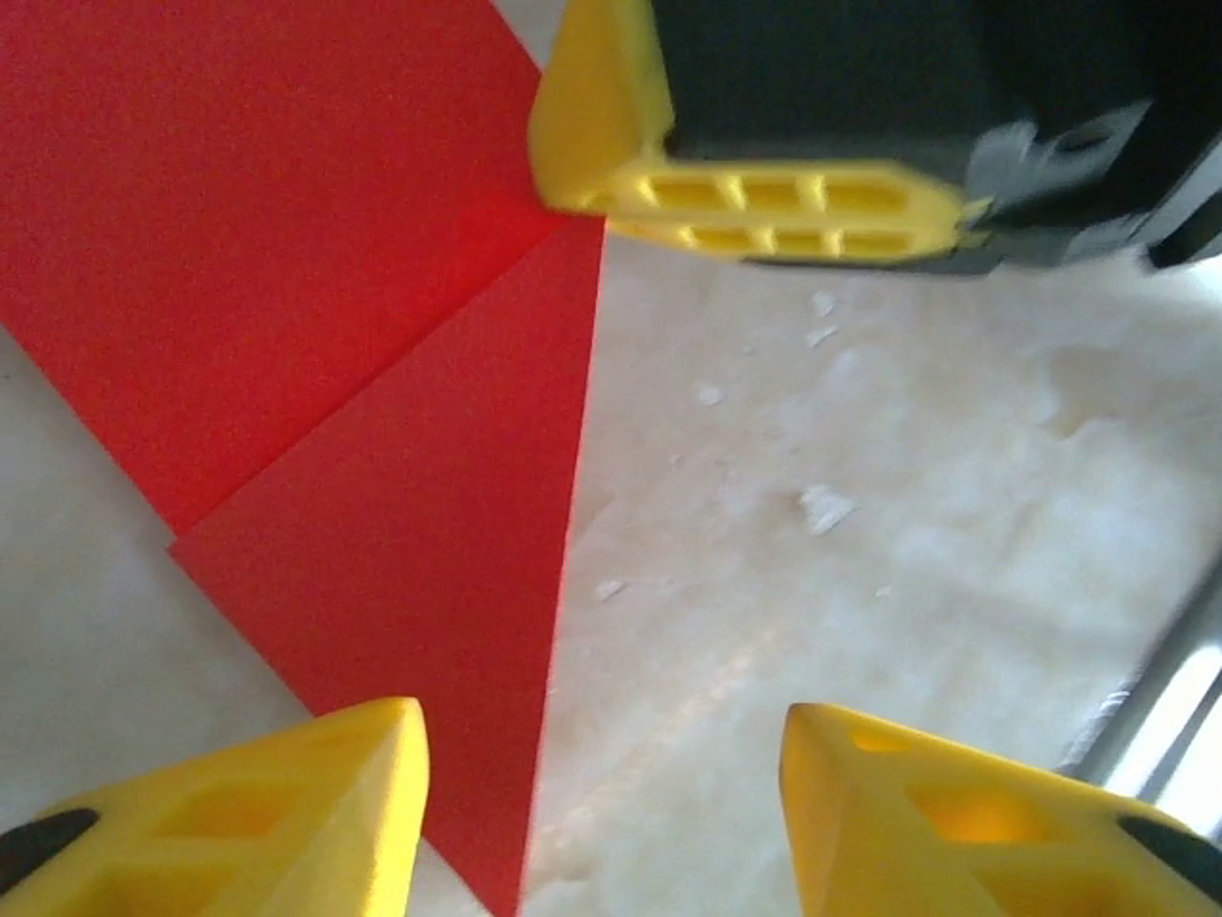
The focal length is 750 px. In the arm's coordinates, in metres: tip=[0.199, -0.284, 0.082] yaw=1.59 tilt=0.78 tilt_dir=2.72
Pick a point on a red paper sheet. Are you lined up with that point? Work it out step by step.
Red paper sheet: at (256, 191)
Going straight down, the gripper lands at: (490, 707)
Offset right in the picture ≈ -0.051 m
Offset up in the picture ≈ 0.091 m
Picture right, in the arm's axes = (cos(yaw), sin(yaw)) = (cos(1.59), sin(1.59)) = (-0.019, 1.000)
Picture up, in the arm's axes = (-sin(yaw), cos(yaw)) = (-1.000, -0.019)
Move = offset right × picture right + offset up × picture up = -0.051 × (-0.019, 1.000) + 0.091 × (-1.000, -0.019) = (-0.090, -0.053) m
New position = tip + move = (0.199, -0.284) + (-0.090, -0.053) = (0.109, -0.337) m
Length of the move = √((-0.090)² + (-0.053)²) = 0.104 m
Lined up (within 0.02 m)? 0.104 ≥ 0.02, so no
